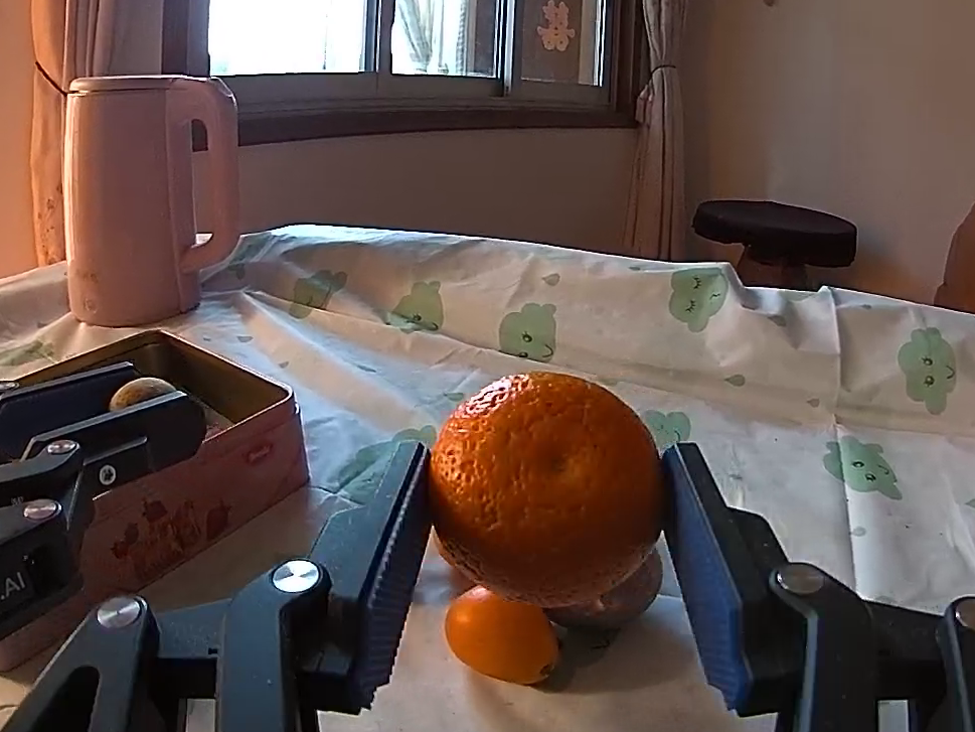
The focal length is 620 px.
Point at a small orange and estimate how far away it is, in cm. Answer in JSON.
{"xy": [498, 636], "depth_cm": 17.6}
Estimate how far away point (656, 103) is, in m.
2.30
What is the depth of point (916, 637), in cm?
6.3
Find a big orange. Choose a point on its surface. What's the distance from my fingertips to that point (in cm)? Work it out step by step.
Where the fingertips would meet: pixel (546, 467), depth ≈ 12.9 cm
Big orange: pixel (543, 468), depth ≈ 10.3 cm
Ahead = object depth - fingertip depth = 10.3 - 12.9 = -2.6 cm
Right of the fingertips ≈ -0.1 cm
Down from the fingertips ≈ -0.7 cm
Distance = √(ahead² + right² + down²) = √((-2.6)² + (-0.1)² + (-0.7)²) = 2.7 cm
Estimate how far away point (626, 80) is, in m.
2.33
